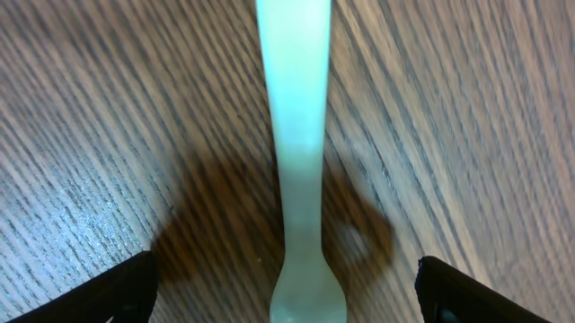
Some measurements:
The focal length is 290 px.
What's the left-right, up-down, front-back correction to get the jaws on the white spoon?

0.8cm right, 1.5cm down, 0.1cm back

